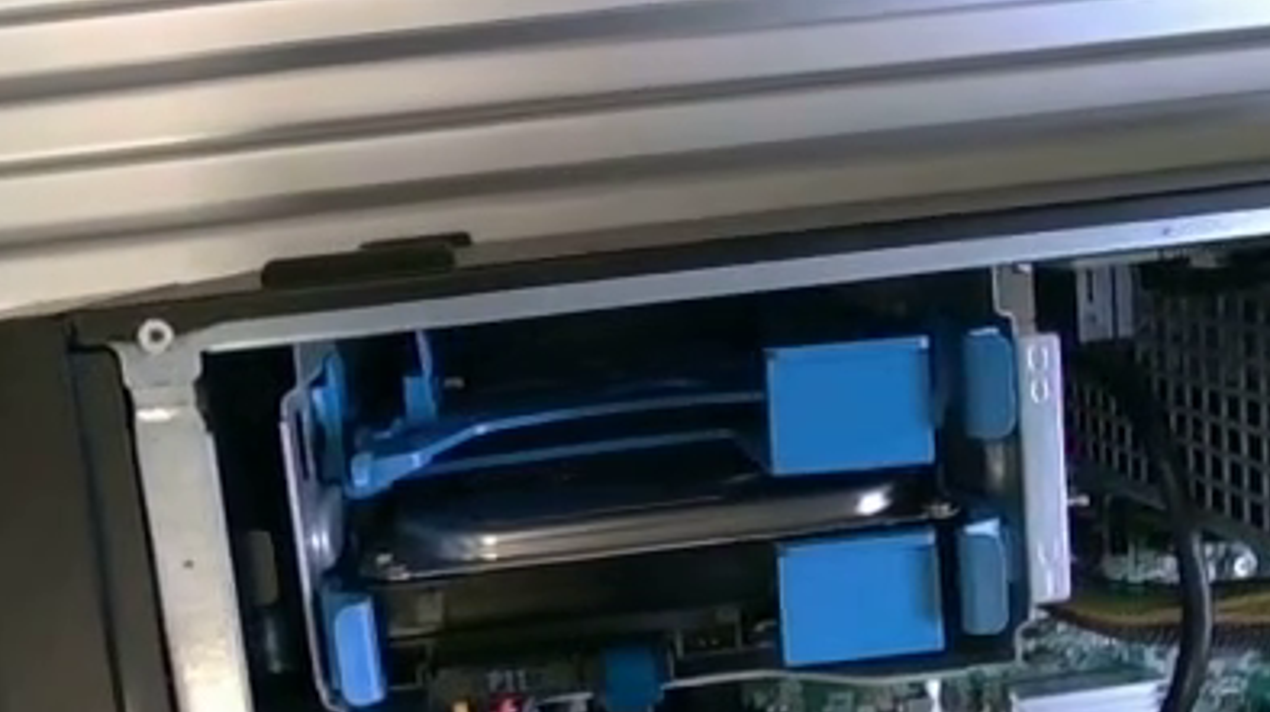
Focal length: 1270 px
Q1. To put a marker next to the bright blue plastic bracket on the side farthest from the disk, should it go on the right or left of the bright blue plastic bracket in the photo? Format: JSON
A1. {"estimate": "right"}

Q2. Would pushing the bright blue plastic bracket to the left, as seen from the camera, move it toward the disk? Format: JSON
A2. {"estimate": "yes"}

